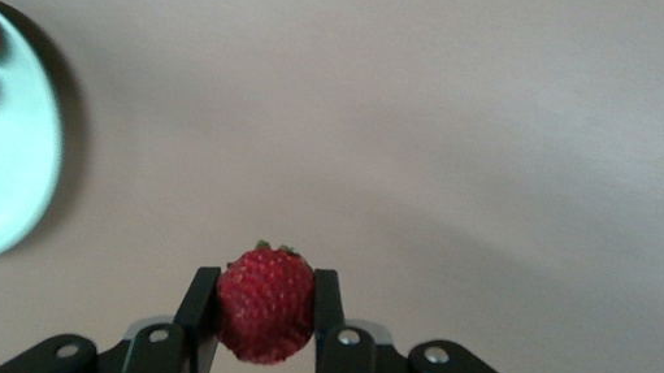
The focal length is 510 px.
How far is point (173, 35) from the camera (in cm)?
33.6
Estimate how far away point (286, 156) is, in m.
0.34
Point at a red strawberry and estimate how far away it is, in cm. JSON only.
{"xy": [265, 289], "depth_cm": 13.9}
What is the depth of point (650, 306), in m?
0.33
